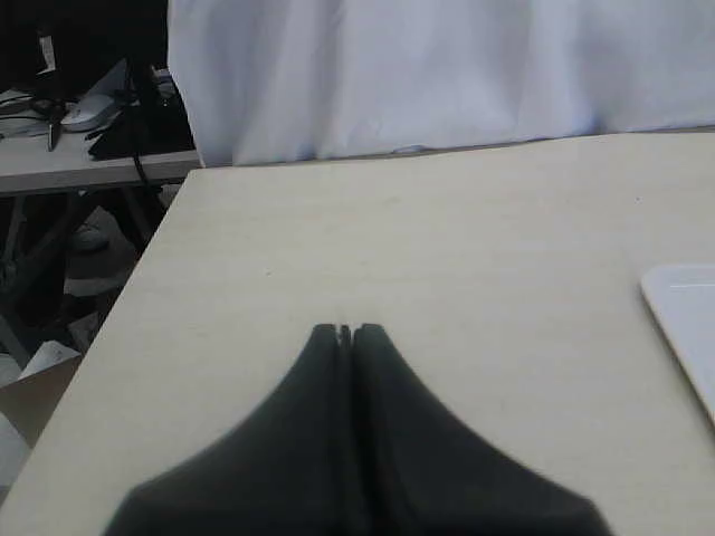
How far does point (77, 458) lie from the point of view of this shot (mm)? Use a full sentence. Relative to the camera, point (77, 458) sits at a depth of 329 mm.
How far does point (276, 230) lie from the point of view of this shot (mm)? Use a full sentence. Relative to the camera, point (276, 230) sits at a depth of 525 mm.
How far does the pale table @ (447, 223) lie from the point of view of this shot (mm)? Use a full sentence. Relative to the camera, the pale table @ (447, 223) sits at a depth of 510 mm.
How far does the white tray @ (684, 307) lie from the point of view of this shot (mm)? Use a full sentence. Relative to the camera, the white tray @ (684, 307) sits at a depth of 388 mm.
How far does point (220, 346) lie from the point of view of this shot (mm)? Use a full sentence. Relative to the camera, point (220, 346) sits at a depth of 398 mm.
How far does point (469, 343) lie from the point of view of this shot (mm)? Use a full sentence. Relative to the camera, point (469, 343) sits at a depth of 380 mm.
